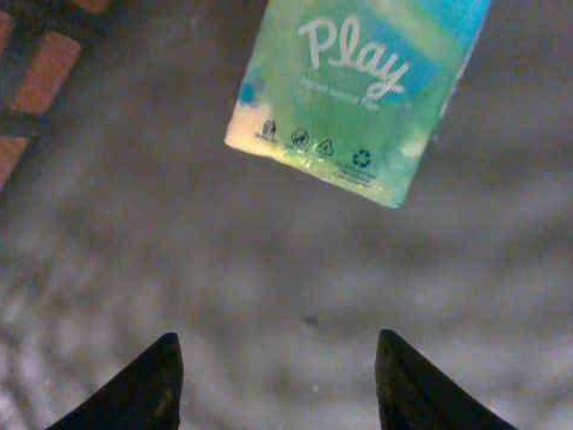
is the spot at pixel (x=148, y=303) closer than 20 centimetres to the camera Yes
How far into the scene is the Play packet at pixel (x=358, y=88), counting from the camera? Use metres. Approximately 0.097 metres
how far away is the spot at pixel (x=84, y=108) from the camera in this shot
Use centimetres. Approximately 13.0 centimetres
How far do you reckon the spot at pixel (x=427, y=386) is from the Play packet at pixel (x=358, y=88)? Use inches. Approximately 2.7 inches
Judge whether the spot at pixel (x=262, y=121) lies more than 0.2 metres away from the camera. No
